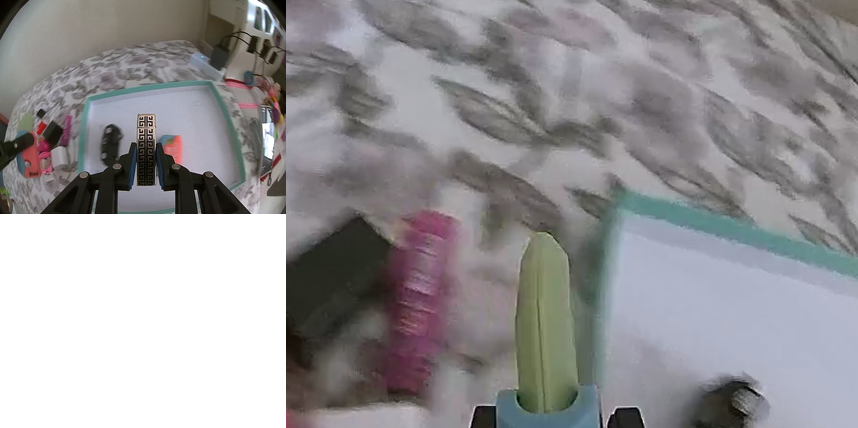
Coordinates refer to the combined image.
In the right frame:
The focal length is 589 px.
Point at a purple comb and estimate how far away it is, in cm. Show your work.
Pixel: (419, 302)
Edges: (389, 300), (451, 307)
Apparent size = sqrt((451 - 389)**2 + (307 - 300)**2) = 62 px
Actual size ~ 2.6 cm
Distance = focal length * actual size / apparent size = 589 * 2.6 / 62 = 24.7 cm
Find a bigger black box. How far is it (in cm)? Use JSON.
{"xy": [328, 278], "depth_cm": 20.0}
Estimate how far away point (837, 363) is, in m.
0.293
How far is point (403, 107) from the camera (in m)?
0.283
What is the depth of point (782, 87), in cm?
37.9
